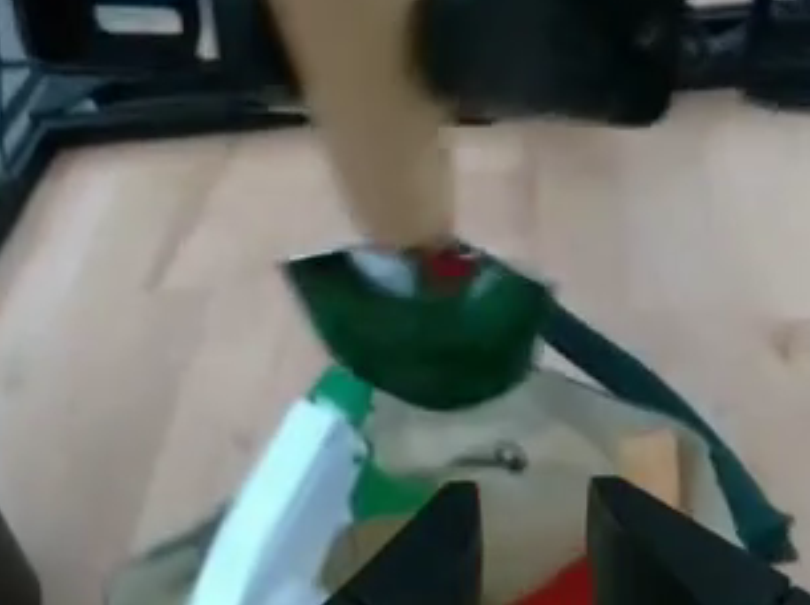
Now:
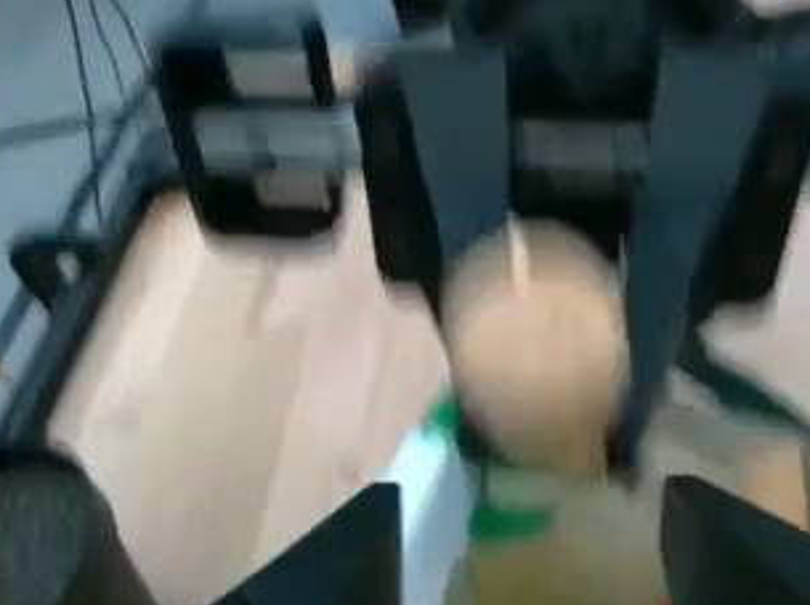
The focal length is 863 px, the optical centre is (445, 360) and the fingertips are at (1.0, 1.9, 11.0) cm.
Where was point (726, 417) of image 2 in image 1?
[607, 397]
